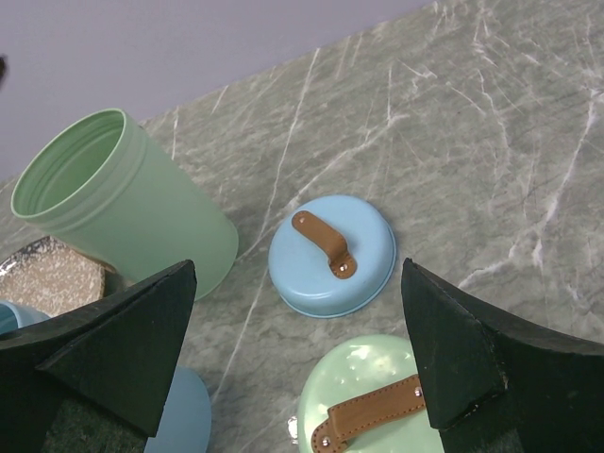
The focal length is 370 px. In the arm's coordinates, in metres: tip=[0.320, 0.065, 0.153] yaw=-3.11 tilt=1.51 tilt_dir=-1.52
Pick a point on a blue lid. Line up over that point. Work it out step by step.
Blue lid: pixel (311, 287)
Where the gripper would land: (379, 356)
Gap right in the picture ≈ -0.046 m
Gap up in the picture ≈ 0.057 m
Picture right, in the arm's axes = (cos(yaw), sin(yaw)) = (cos(-3.11), sin(-3.11)) = (-1.000, -0.032)
Picture up, in the arm's axes = (-sin(yaw), cos(yaw)) = (0.032, -1.000)
Move = gap right × picture right + gap up × picture up = -0.046 × (-1.000, -0.032) + 0.057 × (0.032, -1.000) = (0.048, -0.056) m
Target = tip + move = (0.320, 0.065) + (0.048, -0.056) = (0.368, 0.009) m
Distance to move = √(0.048² + (-0.056)²) = 0.074 m
Lined up to begin with (within 0.02 m)? 0.074 ≥ 0.02, so no
